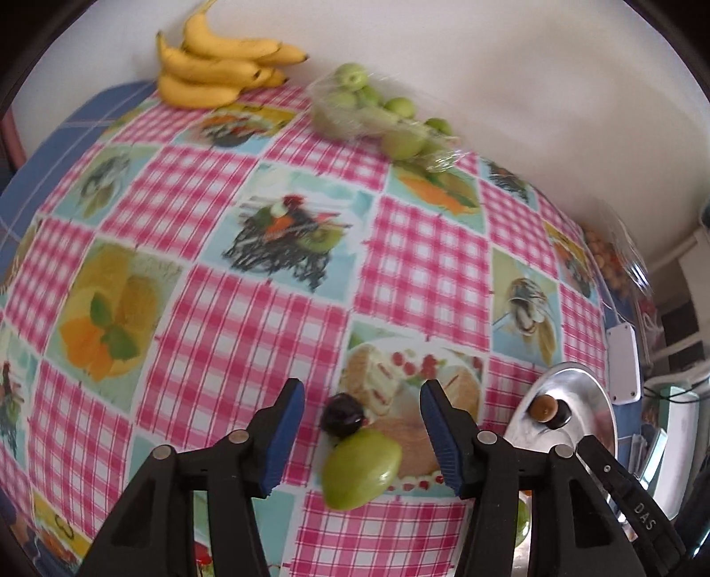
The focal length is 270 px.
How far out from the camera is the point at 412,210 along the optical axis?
9.68 inches

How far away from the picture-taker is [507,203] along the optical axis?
12.28 inches

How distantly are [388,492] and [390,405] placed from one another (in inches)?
2.44

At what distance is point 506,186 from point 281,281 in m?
0.346

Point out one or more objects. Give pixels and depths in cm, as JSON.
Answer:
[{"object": "counter", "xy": [222, 320], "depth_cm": 16.7}, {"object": "dark cherry", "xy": [341, 415], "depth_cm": 14.6}, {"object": "green fruit", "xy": [362, 471], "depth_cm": 12.6}]

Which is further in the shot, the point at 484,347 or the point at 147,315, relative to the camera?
the point at 484,347

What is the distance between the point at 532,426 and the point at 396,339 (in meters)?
0.158

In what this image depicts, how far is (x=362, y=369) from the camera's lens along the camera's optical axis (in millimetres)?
181

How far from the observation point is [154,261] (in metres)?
0.165

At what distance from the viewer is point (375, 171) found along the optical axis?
0.830ft

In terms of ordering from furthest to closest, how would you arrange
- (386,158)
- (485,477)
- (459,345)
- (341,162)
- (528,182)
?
(528,182) > (386,158) > (341,162) > (459,345) > (485,477)

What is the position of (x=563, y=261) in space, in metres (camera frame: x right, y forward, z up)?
(0.287, 0.302, 0.073)

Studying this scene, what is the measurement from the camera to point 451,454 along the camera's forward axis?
2.95 inches

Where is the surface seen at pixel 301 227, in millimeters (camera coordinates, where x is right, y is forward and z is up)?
(-47, 209, 69)

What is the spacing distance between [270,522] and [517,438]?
0.206 m

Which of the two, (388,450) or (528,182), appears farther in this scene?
(528,182)

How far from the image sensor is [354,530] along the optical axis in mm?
138

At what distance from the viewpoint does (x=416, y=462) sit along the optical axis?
6.58 inches
